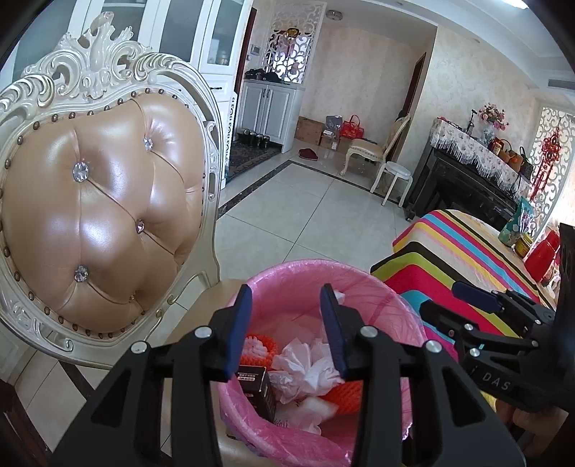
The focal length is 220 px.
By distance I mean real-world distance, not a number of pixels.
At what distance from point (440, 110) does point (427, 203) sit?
117.2cm

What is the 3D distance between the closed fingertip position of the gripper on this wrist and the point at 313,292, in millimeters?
166

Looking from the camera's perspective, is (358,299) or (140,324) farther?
(140,324)

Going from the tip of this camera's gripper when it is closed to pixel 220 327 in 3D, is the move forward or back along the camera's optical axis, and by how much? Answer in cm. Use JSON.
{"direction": "back", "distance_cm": 4.7}

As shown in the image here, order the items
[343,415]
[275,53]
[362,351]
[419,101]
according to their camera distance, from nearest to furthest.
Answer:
1. [362,351]
2. [343,415]
3. [419,101]
4. [275,53]

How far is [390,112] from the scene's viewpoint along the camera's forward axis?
3.097 m

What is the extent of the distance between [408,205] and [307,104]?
2651 millimetres

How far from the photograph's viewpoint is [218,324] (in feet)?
0.279

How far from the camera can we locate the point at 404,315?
0.774 ft

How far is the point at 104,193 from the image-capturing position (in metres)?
0.208

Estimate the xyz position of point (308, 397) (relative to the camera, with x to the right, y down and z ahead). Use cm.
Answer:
(2.7, 20.1, 22.3)

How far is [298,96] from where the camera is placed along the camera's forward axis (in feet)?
8.380

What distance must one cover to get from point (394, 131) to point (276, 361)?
2.952 meters

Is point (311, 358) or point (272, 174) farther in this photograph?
point (272, 174)

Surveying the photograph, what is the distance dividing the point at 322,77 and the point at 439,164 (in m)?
2.714

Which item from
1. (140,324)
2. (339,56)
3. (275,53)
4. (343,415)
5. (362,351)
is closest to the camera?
(362,351)

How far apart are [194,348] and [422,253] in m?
0.476

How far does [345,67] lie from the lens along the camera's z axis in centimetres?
295.1

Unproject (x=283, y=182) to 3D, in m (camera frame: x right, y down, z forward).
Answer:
(-0.036, -0.558, 2.256)

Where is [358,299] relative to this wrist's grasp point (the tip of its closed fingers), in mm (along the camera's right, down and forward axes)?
(99, 51, 153)

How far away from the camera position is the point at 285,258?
141.7 centimetres

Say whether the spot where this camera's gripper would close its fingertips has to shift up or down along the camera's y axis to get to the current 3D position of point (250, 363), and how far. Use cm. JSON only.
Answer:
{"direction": "down", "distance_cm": 11.7}

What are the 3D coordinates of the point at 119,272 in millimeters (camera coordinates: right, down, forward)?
(-242, 52, 252)

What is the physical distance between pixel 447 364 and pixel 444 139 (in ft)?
8.427

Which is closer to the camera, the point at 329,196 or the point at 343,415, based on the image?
the point at 343,415

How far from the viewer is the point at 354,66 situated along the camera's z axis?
287.8 centimetres

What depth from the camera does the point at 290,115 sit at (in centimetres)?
267.1
